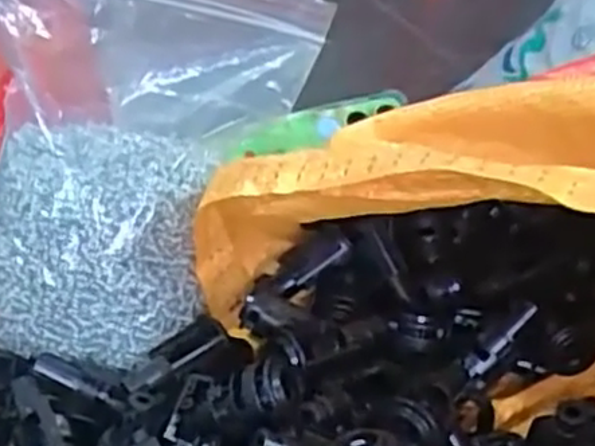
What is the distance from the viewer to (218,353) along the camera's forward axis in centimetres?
38.0

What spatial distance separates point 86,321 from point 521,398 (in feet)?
0.705

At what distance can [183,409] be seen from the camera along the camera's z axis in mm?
357

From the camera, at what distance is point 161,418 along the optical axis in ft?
1.164

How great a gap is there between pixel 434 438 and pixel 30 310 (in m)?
0.189

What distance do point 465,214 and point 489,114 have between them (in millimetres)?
153

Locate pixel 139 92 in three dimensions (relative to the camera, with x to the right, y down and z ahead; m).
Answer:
(-0.082, -0.068, 0.423)

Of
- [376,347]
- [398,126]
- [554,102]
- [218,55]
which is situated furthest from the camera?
[218,55]

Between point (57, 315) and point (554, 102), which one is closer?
point (554, 102)

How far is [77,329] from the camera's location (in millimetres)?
377

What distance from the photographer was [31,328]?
0.380 meters

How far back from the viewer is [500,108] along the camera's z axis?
32.4 cm

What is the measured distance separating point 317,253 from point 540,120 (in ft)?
0.448

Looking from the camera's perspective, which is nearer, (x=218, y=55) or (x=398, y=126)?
(x=398, y=126)

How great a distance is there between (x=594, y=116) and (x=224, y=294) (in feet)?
0.621

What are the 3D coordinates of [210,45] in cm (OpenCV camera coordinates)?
(-4.5, -9.1, 42.3)

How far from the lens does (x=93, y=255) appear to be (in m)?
0.368

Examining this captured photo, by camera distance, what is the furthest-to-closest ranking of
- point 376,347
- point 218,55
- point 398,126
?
point 218,55, point 376,347, point 398,126

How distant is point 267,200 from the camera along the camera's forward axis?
0.355 metres

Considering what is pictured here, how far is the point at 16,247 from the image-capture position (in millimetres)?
372

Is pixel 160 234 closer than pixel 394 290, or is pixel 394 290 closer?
pixel 160 234

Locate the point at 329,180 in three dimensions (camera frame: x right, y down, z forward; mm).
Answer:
(12, -16, 317)

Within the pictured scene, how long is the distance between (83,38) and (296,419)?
209 millimetres
